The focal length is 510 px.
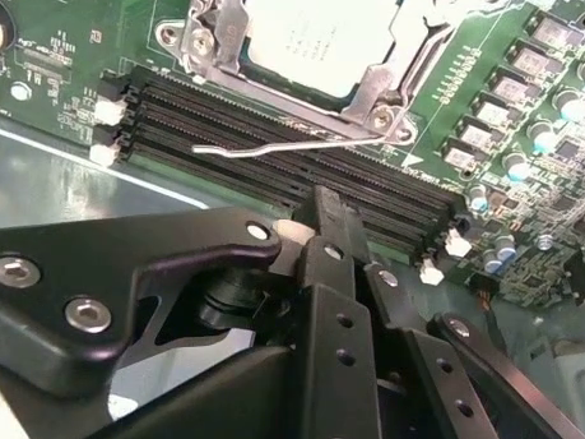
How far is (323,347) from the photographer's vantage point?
0.081 meters

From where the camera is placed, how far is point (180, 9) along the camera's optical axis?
0.178 meters

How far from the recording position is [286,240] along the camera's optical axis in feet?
0.404

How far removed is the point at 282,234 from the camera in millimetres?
125

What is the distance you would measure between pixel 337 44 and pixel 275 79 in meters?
0.026

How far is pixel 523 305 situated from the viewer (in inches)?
10.02

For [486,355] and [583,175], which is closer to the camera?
[486,355]

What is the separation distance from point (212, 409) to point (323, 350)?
0.020 m

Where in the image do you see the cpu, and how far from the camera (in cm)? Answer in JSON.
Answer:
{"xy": [321, 15], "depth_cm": 16.6}

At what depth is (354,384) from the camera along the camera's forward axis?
7.6cm

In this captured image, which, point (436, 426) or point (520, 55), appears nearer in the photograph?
point (436, 426)

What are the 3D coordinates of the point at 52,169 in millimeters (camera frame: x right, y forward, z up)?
(-99, 209, 21)

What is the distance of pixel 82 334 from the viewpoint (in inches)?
2.59

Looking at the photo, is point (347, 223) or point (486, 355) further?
point (347, 223)

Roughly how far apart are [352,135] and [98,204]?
106 mm

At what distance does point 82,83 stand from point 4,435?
0.167 metres

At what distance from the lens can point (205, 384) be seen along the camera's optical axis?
74 millimetres

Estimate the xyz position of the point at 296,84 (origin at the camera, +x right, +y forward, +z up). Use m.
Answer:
(0.001, 0.186, 0.049)
